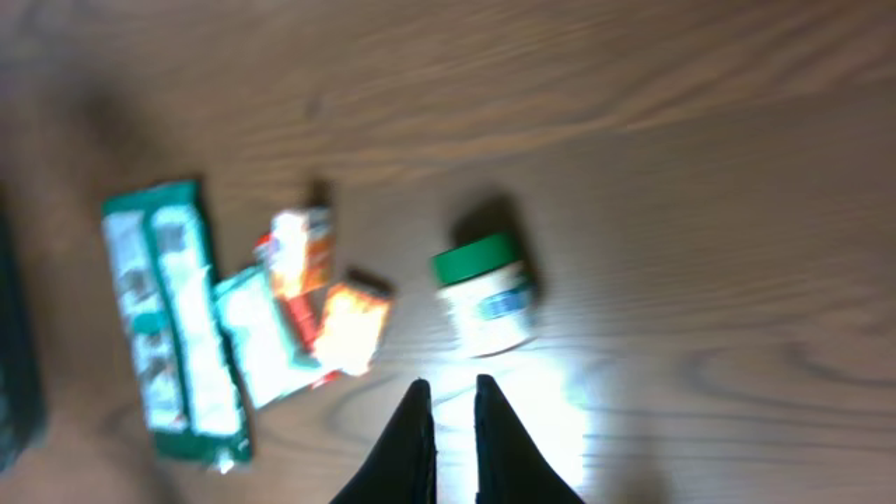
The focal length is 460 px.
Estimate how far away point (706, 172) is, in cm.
34.1
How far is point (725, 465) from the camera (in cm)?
36.4
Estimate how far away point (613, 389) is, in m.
0.380
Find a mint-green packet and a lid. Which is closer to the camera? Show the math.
Mint-green packet: pixel (154, 224), depth ≈ 45.7 cm
Lid: pixel (473, 259), depth ≈ 33.9 cm
Depths: 33.9 < 45.7
Closer to the camera: lid
